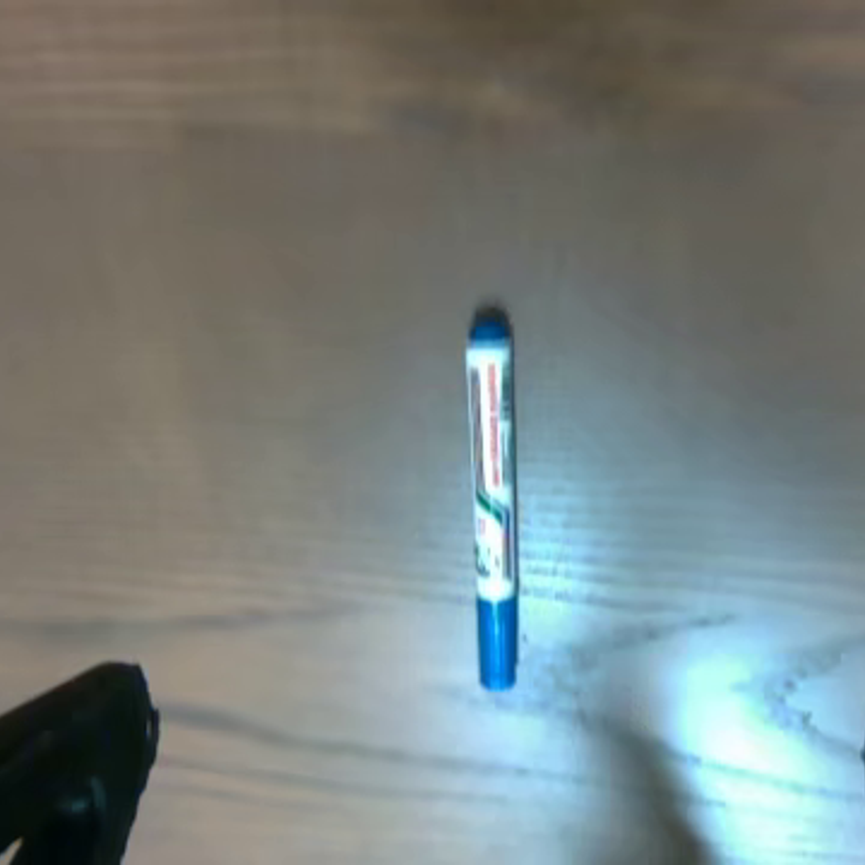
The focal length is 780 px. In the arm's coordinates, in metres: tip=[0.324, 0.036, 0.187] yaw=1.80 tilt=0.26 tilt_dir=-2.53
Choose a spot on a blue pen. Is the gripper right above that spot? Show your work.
Blue pen: pixel (491, 428)
Spot straight below the gripper: (554, 411)
Gap right in the picture ≈ -0.022 m
Gap up in the picture ≈ -0.004 m
Picture right, in the arm's axes = (cos(yaw), sin(yaw)) = (cos(1.80), sin(1.80)) = (-0.227, 0.974)
Picture up, in the arm's axes = (-sin(yaw), cos(yaw)) = (-0.974, -0.227)
Move = gap right · picture right + gap up · picture up = -0.022 · (-0.227, 0.974) + (-0.004) · (-0.974, -0.227) = (0.009, -0.021) m
Goal = tip + move = (0.324, 0.036) + (0.009, -0.021) = (0.333, 0.015) m
Distance to move = √(0.009² + (-0.021)²) = 0.023 m
Lined up (within 0.02 m)? 0.023 ≥ 0.02, so no
